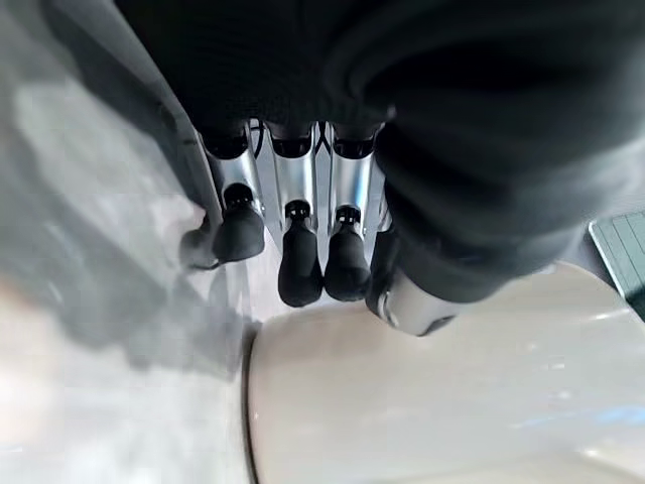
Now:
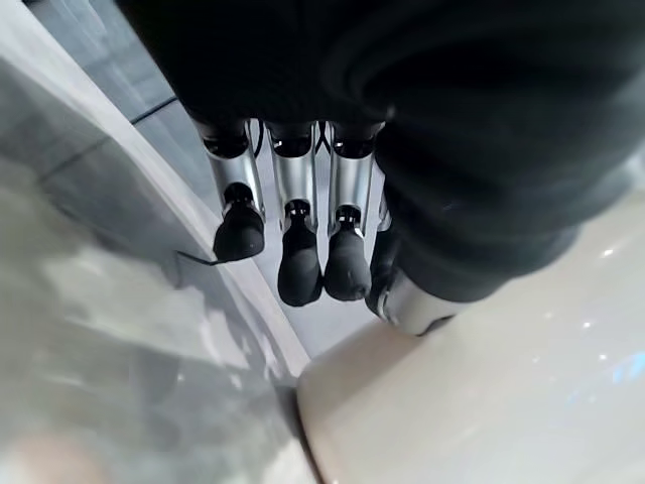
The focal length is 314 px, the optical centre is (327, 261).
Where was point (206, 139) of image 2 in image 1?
on the gripper
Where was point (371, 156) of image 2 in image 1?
on the gripper
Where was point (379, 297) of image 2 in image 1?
on the gripper
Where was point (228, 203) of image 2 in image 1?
on the gripper
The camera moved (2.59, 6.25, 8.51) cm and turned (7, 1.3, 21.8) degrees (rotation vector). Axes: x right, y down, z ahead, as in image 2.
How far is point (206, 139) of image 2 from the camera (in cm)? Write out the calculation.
Same point in image 1: it moves with the camera, so can't triangulate
Estimated depth ≈ 12.3 cm
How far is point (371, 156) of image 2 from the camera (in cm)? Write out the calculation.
Same point in image 1: it moves with the camera, so can't triangulate
Estimated depth ≈ 12.5 cm
